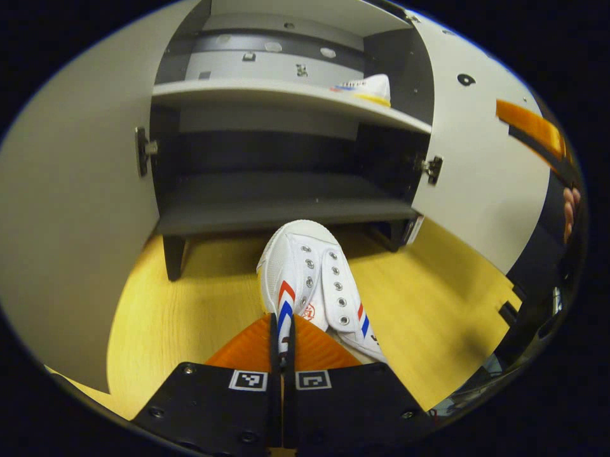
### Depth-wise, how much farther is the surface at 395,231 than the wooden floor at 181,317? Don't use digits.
twenty-one centimetres

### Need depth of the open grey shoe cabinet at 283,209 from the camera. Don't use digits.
thirty centimetres

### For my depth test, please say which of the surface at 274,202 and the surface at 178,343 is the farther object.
the surface at 274,202

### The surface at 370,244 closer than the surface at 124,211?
no

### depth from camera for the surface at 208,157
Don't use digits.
forty-one centimetres

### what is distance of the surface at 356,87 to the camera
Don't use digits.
twenty-five centimetres

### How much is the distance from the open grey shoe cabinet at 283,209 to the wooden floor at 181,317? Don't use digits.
twenty-four centimetres

